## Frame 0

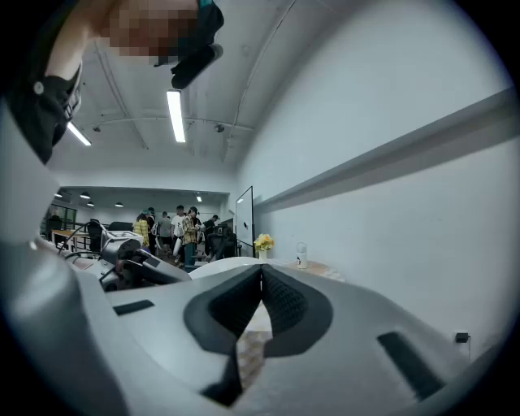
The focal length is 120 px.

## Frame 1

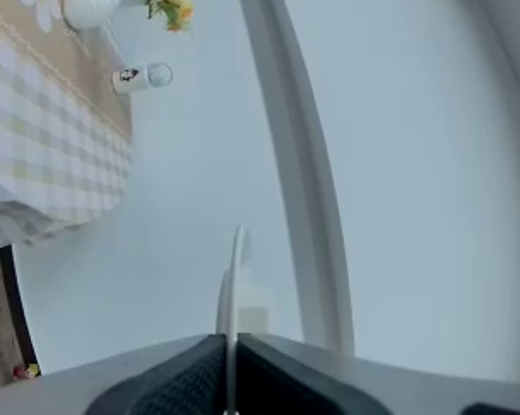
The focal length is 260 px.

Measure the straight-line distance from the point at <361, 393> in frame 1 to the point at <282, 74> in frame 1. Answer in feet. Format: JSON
{"value_ft": 4.0}

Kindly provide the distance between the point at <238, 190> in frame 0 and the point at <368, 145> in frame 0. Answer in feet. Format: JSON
{"value_ft": 9.8}

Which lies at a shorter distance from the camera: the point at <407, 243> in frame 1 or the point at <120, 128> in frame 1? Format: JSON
{"value": "point at <120, 128> in frame 1"}

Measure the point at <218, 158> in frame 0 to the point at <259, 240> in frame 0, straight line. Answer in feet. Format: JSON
{"value_ft": 11.4}

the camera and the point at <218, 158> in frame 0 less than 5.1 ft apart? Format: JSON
{"value": false}

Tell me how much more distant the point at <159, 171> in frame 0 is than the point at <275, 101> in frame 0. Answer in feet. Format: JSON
{"value_ft": 4.1}

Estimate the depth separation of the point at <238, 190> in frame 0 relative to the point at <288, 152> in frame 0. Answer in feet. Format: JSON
{"value_ft": 6.6}

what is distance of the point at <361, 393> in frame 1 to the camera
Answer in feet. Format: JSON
{"value_ft": 0.2}

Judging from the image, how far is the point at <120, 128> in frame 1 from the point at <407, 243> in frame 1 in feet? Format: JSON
{"value_ft": 3.9}

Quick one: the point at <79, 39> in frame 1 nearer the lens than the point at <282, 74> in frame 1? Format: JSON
{"value": true}

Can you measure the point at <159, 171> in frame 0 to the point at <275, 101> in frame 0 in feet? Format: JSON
{"value_ft": 11.0}

